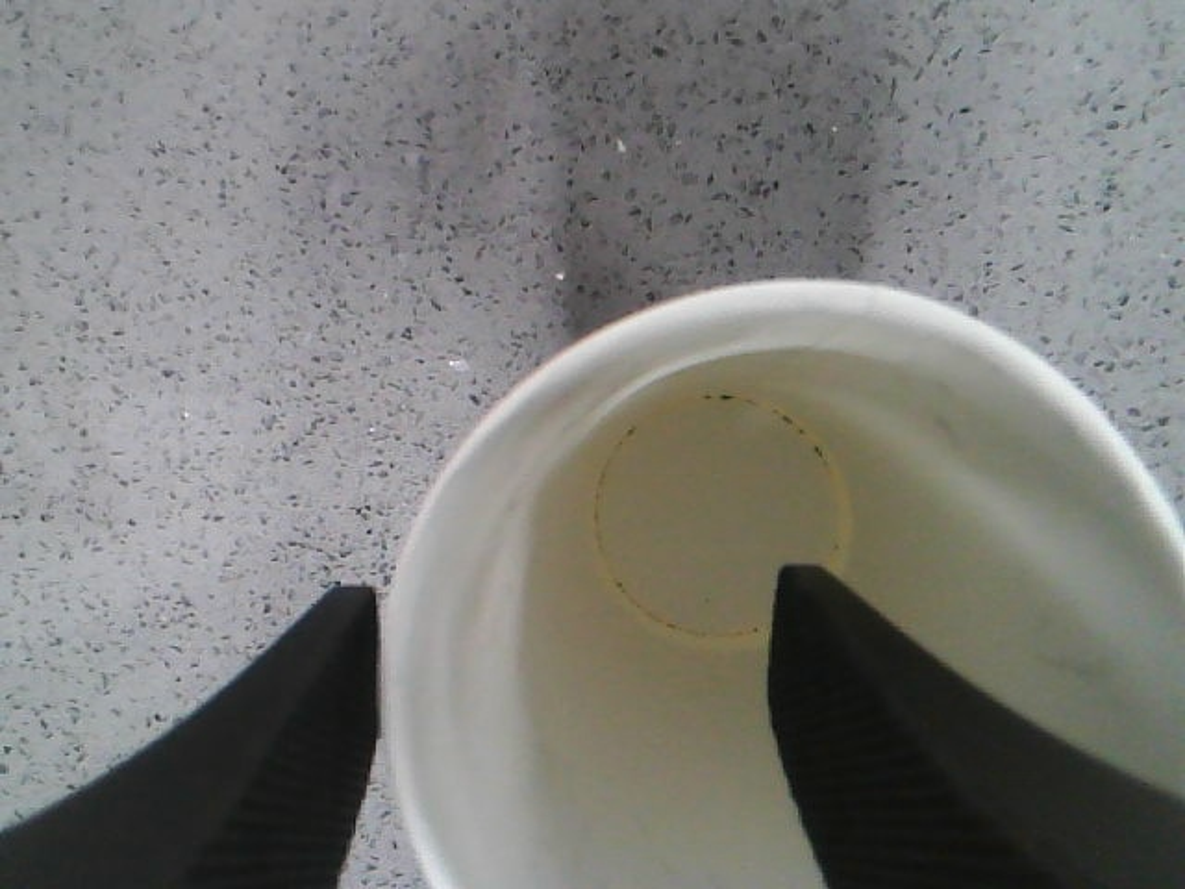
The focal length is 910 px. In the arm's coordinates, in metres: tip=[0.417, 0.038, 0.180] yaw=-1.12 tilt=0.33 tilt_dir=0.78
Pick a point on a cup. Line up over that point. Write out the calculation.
Cup: pixel (578, 612)
Spot straight below the gripper: (610, 497)
Error right in the image ≈ -0.006 m
Error up in the image ≈ -0.021 m
Image right, in the arm's axes = (cos(yaw), sin(yaw)) = (cos(-1.12), sin(-1.12)) = (0.436, -0.900)
Image up, in the arm's axes = (-sin(yaw), cos(yaw)) = (0.900, 0.436)
Move = error right × image right + error up × image up = -0.006 × (0.436, -0.900) + (-0.021) × (0.900, 0.436) = (-0.022, -0.004) m
New position = tip + move = (0.417, 0.038) + (-0.022, -0.004) = (0.395, 0.034) m
Length of the move = √((-0.022)² + (-0.004)²) = 0.022 m
Already lined up (within 0.02 m)? 0.022 ≥ 0.02, so no
